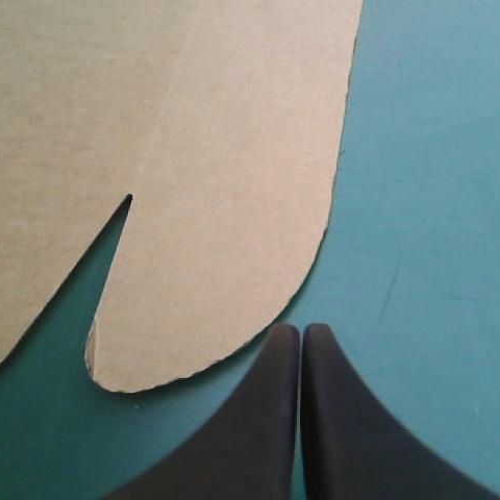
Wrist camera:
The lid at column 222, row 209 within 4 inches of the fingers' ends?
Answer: No.
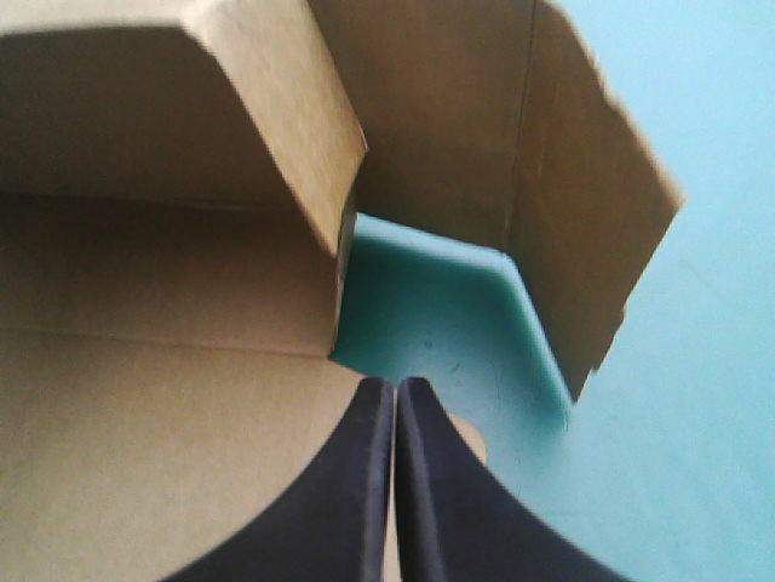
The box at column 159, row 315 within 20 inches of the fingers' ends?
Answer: Yes.
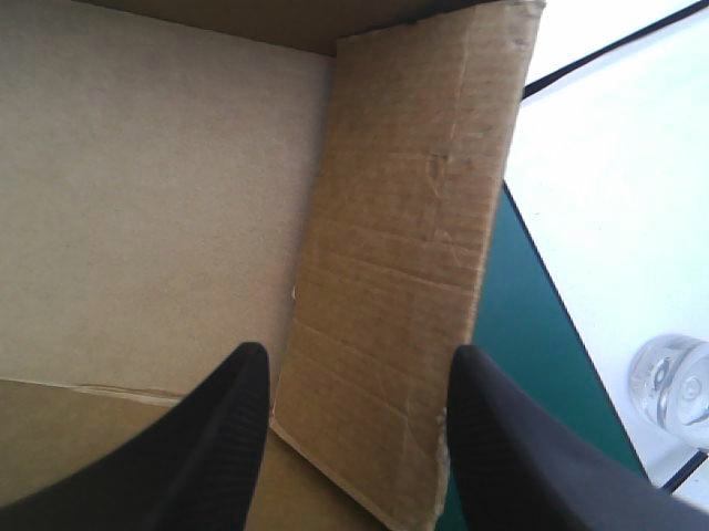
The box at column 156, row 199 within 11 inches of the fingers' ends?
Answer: Yes.
